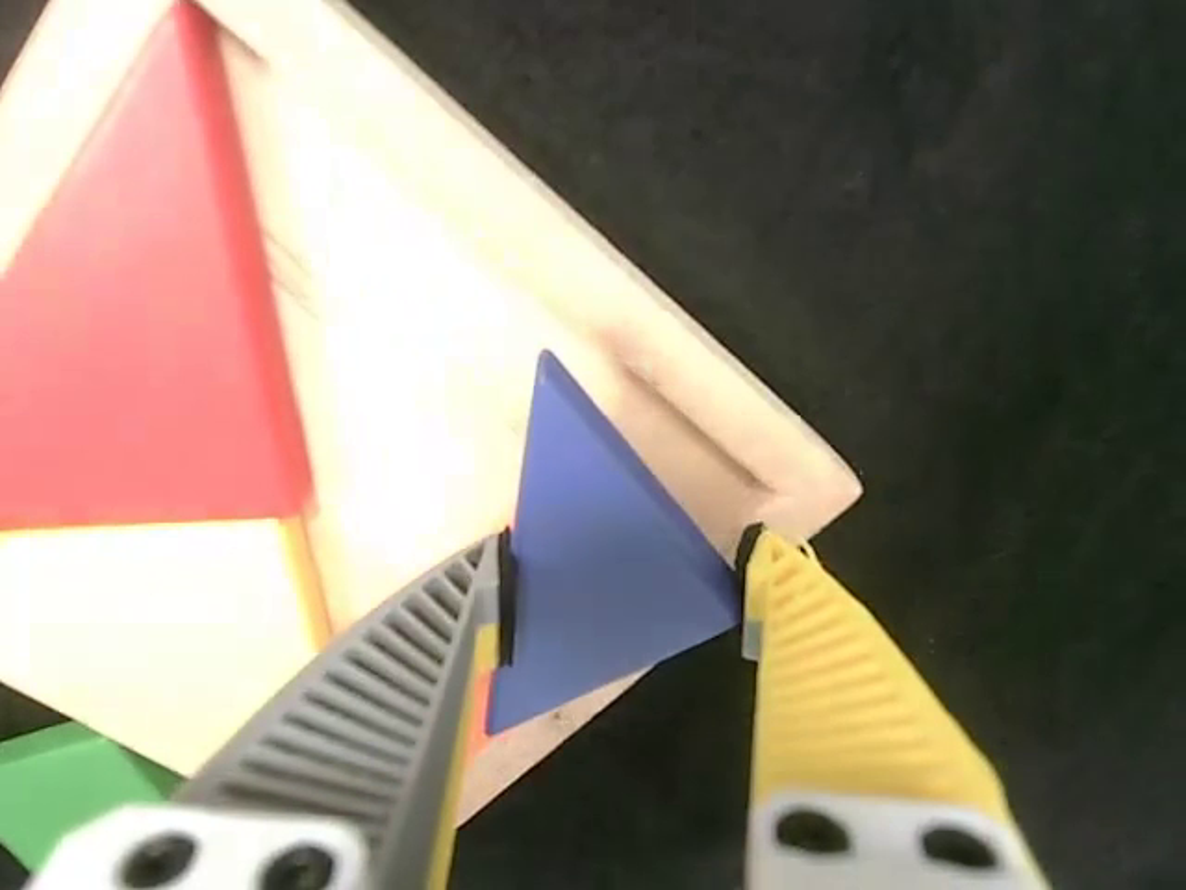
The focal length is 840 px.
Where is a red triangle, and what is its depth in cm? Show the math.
Location: (151, 406)
Edge pixels: (138, 60), (156, 519)
Apparent size = √((156 - 138)² + (519 - 60)²) = 459 px
True size ≈ 6.4 cm
Depth = focal length · true size / apparent size = 840 · 6.4 / 459 = 11.7 cm
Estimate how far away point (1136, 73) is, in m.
0.111
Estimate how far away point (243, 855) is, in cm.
6.9
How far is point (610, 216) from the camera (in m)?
0.118
